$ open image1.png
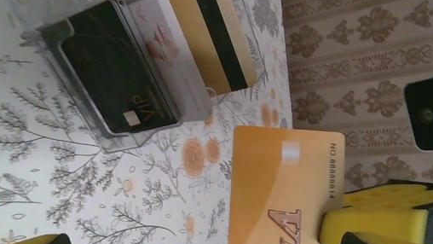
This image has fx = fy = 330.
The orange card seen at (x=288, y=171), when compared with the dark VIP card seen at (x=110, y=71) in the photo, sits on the right.
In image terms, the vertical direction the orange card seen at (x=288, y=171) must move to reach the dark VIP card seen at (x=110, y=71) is up.
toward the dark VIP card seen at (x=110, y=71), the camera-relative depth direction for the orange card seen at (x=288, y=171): farther
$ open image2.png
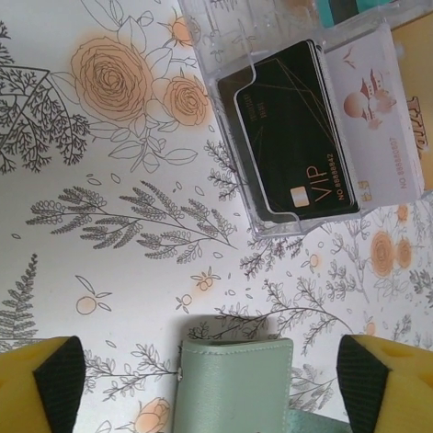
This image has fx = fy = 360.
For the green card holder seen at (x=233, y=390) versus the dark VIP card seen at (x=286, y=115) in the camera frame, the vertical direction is down.
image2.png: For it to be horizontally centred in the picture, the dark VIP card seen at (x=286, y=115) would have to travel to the left.
